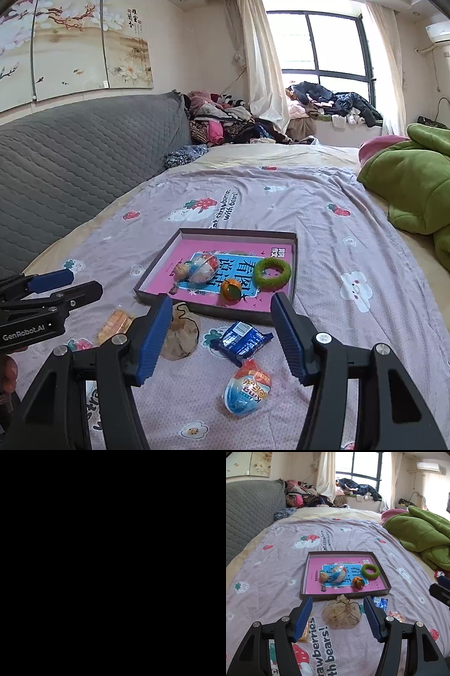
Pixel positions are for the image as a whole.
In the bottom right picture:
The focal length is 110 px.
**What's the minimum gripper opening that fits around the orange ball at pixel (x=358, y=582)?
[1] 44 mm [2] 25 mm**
1

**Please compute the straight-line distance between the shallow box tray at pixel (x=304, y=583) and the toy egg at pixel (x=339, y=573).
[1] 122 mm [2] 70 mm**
1

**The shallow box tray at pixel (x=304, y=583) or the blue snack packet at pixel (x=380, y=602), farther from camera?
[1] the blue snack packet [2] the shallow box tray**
2

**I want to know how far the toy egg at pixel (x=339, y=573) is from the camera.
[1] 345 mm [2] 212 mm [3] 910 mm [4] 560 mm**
1

